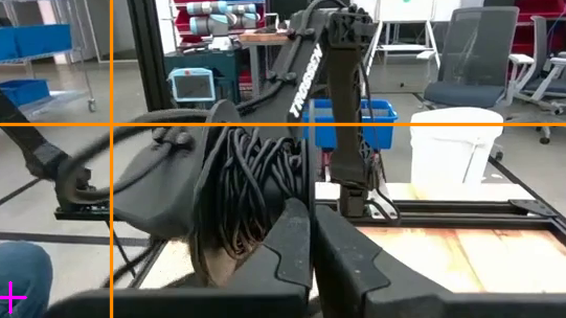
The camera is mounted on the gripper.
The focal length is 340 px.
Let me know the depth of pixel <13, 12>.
3.64 m

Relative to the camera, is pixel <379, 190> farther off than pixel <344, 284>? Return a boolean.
true

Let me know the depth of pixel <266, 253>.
0.07 m

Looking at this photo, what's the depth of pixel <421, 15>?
4.18 m

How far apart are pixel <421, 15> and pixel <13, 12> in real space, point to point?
4.70 m

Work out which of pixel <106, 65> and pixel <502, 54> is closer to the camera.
pixel <502, 54>

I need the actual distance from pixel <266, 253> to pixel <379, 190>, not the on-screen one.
0.64 m

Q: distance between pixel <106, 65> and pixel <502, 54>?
5.70 m

